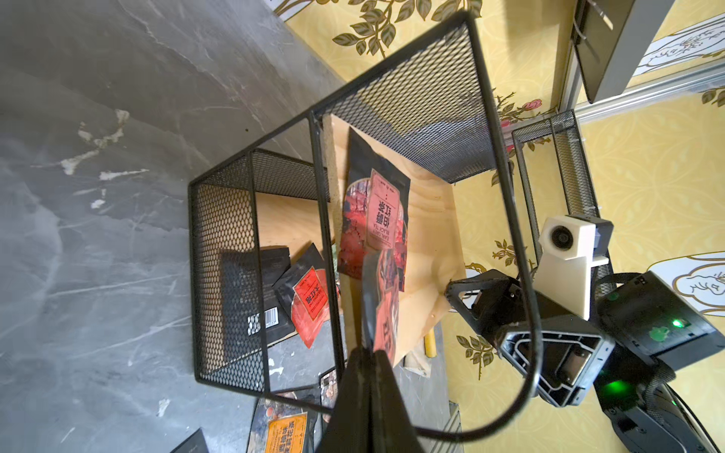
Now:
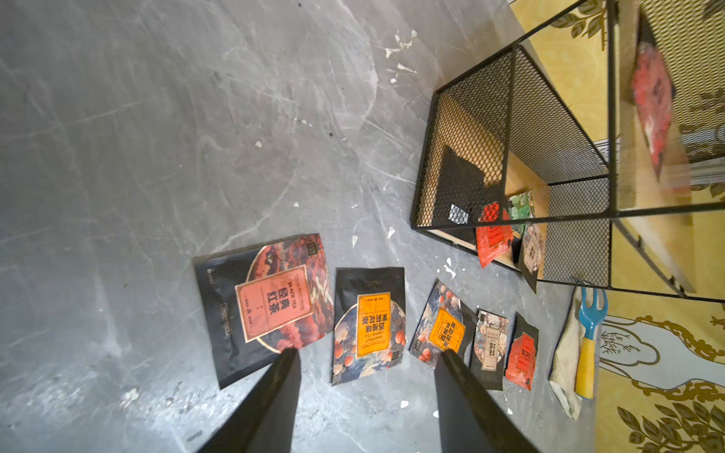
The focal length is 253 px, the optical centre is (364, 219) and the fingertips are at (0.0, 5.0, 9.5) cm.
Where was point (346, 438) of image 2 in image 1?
out of view
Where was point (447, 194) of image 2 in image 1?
[238, 310]
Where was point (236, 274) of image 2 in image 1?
out of view
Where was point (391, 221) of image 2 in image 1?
[160, 393]
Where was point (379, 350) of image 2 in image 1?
out of view
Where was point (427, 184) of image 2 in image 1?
[205, 314]
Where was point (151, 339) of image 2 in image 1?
out of view
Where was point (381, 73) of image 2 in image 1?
[64, 204]
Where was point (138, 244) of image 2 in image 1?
out of view
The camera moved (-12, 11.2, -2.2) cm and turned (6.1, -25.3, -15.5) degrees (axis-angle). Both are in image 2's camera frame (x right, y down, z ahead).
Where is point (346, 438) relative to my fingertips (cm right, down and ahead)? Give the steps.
In image 1: out of view, so can't triangulate
Depth ≈ 22.0 cm
Right of the camera ≈ -1.6 cm
Down from the camera ≈ 17.8 cm
Offset = (right, down, depth) − fingertips = (-1.6, 17.8, 22.0) − (0.0, 5.0, 9.5) = (-1.6, 12.8, 12.5) cm
If I closed now, would that point be between the fingertips? no
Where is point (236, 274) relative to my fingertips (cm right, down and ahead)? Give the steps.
In image 1: out of view, so can't triangulate
Depth ≈ 17.6 cm
Right of the camera ≈ -8.9 cm
Down from the camera ≈ 3.6 cm
Offset = (right, down, depth) − fingertips = (-8.9, 3.6, 17.6) − (0.0, 5.0, 9.5) = (-8.9, -1.4, 8.1) cm
If I closed now, would that point be between the fingertips? no
